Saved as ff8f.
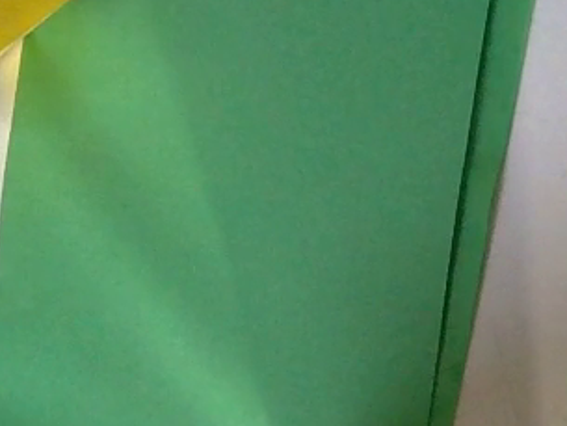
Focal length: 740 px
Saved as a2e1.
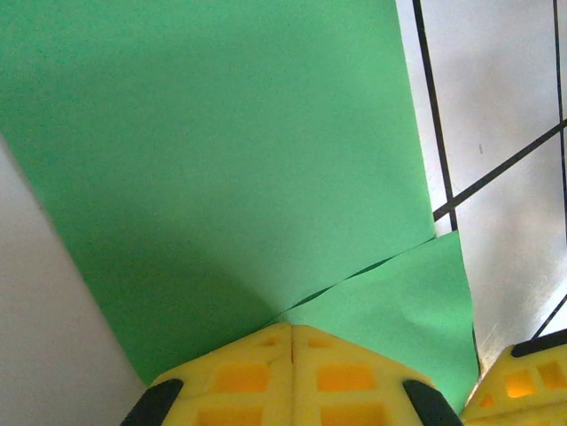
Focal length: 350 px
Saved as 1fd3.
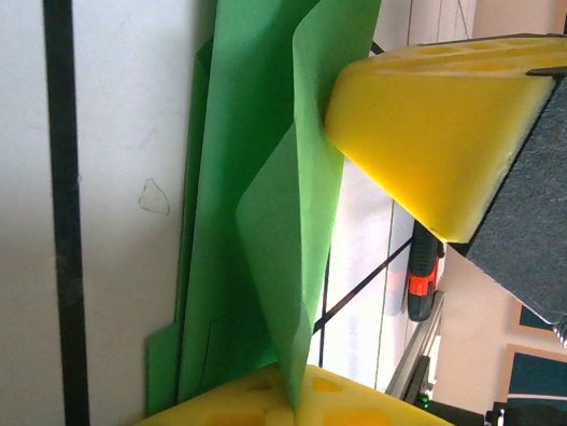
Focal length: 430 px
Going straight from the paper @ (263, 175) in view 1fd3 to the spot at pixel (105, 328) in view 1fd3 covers 3.7 centimeters.
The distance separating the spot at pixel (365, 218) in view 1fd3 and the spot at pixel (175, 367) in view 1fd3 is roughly 12.6 centimeters.
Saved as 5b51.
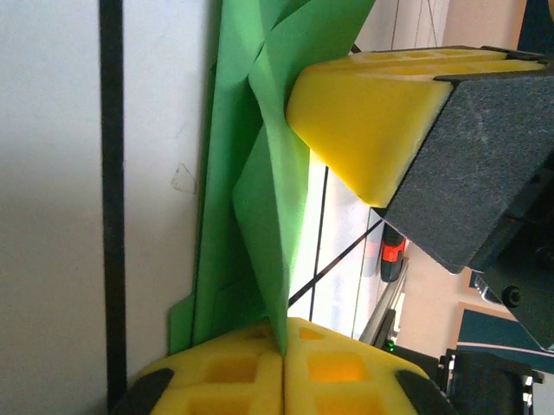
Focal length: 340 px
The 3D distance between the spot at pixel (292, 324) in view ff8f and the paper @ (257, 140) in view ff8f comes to 2.5 centimeters.
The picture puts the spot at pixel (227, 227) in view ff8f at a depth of 10.6 centimeters.
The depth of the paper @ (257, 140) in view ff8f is 10.1 centimeters.
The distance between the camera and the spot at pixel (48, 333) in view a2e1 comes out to 6.5 centimeters.
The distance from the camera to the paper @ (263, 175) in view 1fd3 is 8.0 centimeters.
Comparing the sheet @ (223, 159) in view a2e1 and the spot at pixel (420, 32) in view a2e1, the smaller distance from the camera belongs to the sheet @ (223, 159) in view a2e1.
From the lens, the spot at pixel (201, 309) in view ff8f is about 10.9 centimeters away.
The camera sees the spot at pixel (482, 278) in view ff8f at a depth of 7.9 centimeters.
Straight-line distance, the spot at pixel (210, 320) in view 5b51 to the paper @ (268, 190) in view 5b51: 3.4 centimeters.
